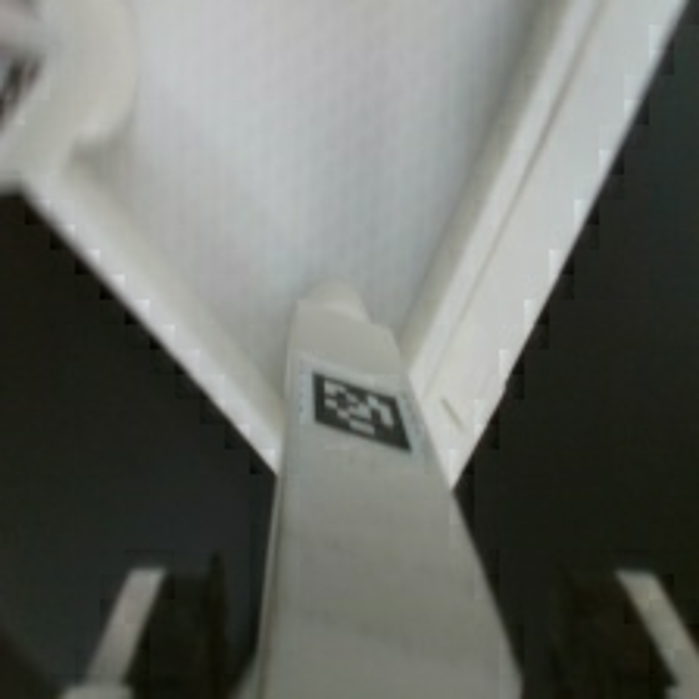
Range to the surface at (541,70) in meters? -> 0.161 m
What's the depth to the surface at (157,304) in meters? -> 0.176 m
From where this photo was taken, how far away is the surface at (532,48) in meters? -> 0.166 m
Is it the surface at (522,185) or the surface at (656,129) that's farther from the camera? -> The surface at (656,129)
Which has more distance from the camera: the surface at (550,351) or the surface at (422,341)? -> The surface at (550,351)
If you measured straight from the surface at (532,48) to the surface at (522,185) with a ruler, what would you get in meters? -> 0.027 m
